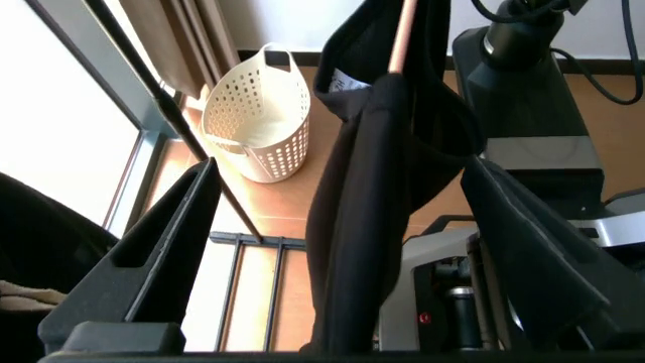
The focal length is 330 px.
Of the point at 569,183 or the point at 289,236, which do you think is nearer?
the point at 569,183

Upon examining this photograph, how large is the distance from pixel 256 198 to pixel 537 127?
3.463ft

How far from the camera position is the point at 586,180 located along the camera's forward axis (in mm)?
414

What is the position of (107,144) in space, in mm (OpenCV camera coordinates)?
(-849, -147, 1298)

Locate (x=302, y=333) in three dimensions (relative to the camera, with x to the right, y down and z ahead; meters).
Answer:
(-0.055, 0.507, 1.087)

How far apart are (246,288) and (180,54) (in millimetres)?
935

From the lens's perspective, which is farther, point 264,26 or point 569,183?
point 264,26

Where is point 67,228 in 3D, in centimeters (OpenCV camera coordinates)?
(-34.2, 6.4, 43.9)

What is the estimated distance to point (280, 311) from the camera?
3.689 ft

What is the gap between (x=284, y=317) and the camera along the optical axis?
3.653 feet

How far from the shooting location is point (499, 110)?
1.501ft

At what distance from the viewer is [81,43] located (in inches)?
41.35

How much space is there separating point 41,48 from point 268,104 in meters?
0.745

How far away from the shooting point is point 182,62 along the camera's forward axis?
1.307 m

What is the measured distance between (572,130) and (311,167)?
1014 millimetres

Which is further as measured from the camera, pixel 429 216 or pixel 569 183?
pixel 429 216

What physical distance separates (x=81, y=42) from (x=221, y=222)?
760mm

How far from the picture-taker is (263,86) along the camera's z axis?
1.312m

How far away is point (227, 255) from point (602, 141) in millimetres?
1587

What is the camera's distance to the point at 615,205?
0.403 meters

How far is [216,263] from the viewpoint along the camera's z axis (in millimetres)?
1223
